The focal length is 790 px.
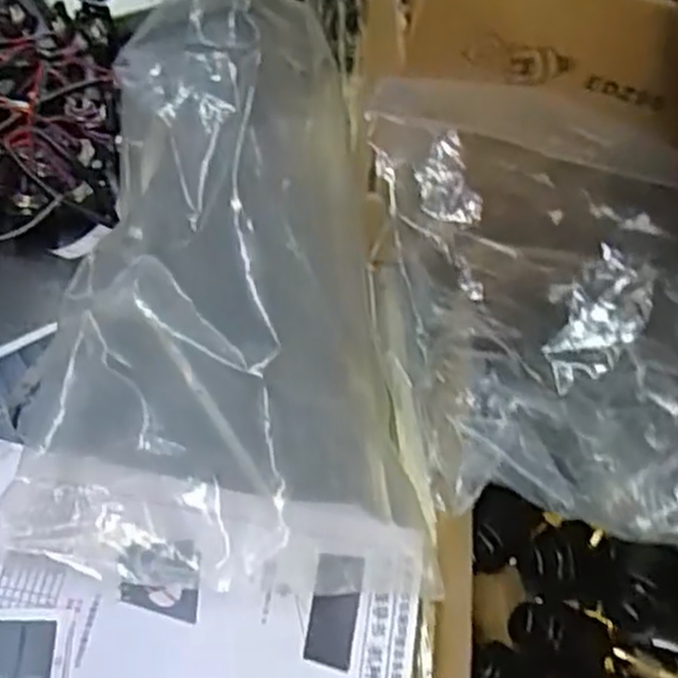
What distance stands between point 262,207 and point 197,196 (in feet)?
0.433

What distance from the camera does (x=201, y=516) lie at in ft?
1.222

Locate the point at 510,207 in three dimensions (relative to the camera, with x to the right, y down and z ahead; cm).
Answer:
(7.7, -6.0, 36.7)

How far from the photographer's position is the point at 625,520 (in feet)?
0.946

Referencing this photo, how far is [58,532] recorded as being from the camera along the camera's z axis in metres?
0.347

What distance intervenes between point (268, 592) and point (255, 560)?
1.6 cm

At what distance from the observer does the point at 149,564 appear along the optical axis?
13.74 inches

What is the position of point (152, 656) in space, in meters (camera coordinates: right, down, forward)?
(-0.083, 0.141, 0.345)

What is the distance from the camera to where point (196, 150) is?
14.74 inches

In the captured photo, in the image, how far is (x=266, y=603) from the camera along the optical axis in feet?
1.183

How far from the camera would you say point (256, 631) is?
35.4 centimetres

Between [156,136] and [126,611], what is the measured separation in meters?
0.269

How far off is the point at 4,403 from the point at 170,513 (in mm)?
110

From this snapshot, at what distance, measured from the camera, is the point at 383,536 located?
1.256 feet

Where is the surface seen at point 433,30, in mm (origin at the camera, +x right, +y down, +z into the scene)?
(39, -129, 335)

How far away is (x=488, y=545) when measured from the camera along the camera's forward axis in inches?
14.64

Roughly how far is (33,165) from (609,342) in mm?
342
